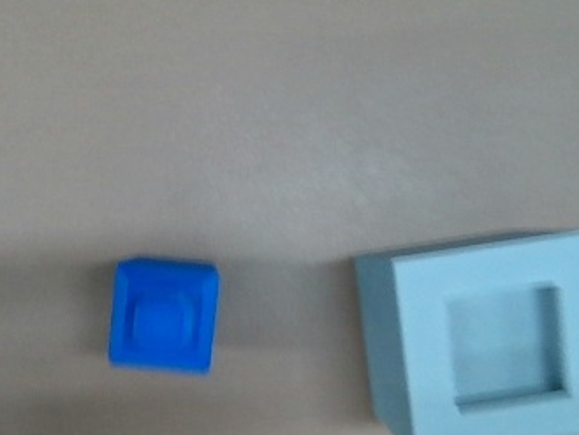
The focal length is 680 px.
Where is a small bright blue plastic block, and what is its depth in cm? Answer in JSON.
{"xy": [164, 305], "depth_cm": 28.9}
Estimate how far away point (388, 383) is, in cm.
32.4
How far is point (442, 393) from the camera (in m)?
0.29
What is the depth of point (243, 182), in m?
0.36
